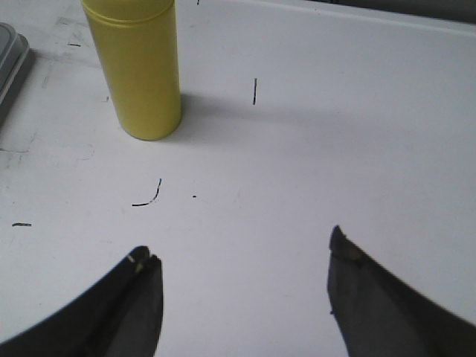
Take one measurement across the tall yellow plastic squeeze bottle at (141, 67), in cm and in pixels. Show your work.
Real size ≈ 5.8 cm
Opposite edges: (104, 70), (177, 66)
Size in pixels = √((177 - 104)² + (70 - 66)²) = 73 px
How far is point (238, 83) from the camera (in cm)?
41.3
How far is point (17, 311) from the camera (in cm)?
28.2
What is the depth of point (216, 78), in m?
0.413
